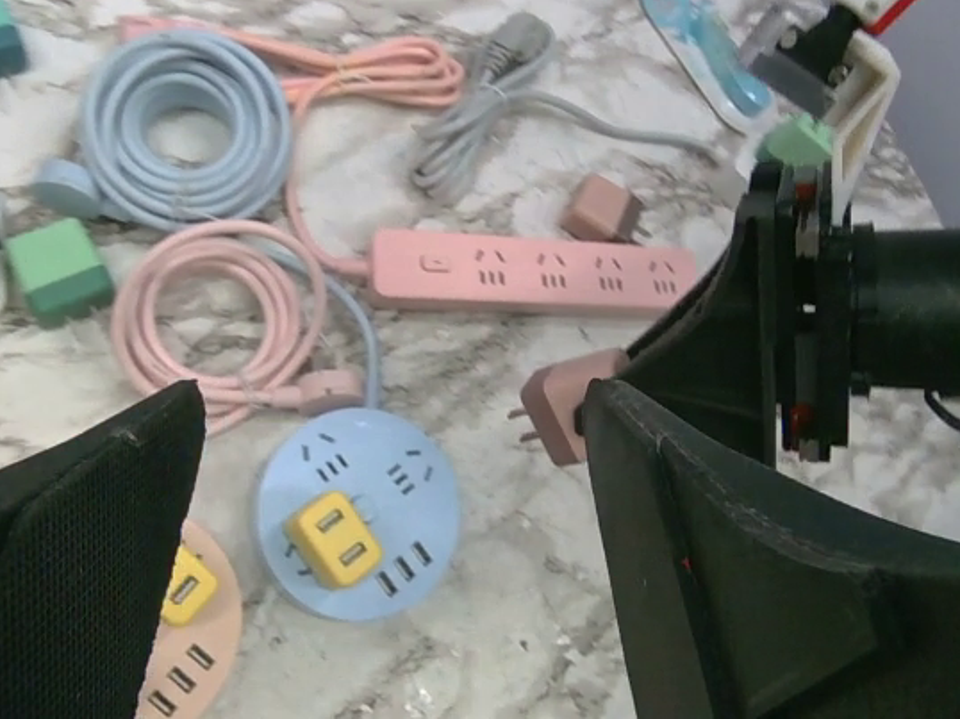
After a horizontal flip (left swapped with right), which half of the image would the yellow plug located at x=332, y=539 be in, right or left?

right

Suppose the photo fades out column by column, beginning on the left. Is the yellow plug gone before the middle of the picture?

yes

